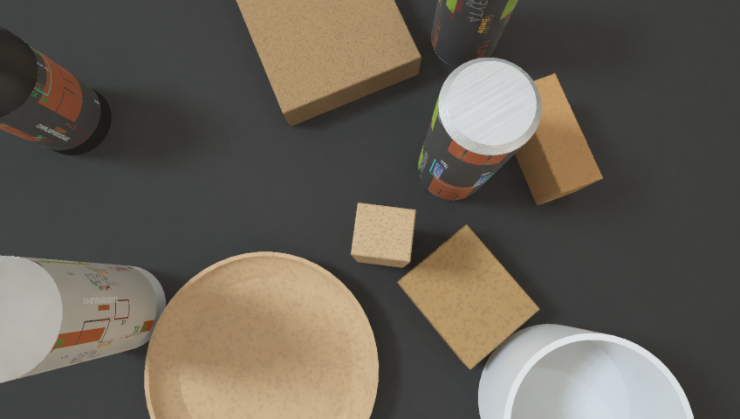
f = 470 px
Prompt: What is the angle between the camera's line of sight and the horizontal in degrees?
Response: 81

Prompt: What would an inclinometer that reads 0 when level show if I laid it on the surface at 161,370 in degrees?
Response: 41

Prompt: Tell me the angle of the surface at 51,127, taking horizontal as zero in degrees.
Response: 90

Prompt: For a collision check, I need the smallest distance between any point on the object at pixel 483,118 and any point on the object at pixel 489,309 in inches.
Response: 0.9

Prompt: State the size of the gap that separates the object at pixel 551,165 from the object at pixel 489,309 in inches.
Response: 2.3

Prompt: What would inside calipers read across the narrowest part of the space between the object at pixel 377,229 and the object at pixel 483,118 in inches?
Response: 1.3

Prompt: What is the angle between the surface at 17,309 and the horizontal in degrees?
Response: 65

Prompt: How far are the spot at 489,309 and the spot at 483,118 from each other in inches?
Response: 5.8

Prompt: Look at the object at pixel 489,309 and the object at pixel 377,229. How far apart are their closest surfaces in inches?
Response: 0.2

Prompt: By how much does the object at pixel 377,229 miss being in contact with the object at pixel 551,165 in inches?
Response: 3.9

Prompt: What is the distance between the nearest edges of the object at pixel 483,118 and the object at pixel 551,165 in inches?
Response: 1.0

